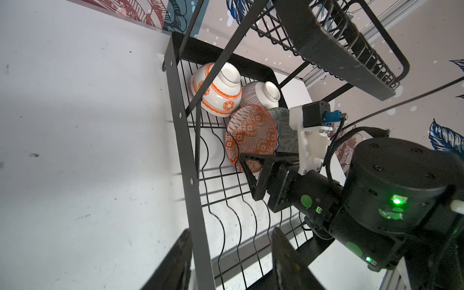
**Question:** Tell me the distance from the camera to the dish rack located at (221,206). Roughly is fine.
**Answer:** 11 inches

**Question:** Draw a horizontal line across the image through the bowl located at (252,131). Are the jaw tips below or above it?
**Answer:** below

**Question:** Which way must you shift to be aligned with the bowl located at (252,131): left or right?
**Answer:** right

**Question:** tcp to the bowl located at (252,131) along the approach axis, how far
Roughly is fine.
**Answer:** 10 inches

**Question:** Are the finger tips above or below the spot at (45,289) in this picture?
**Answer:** above

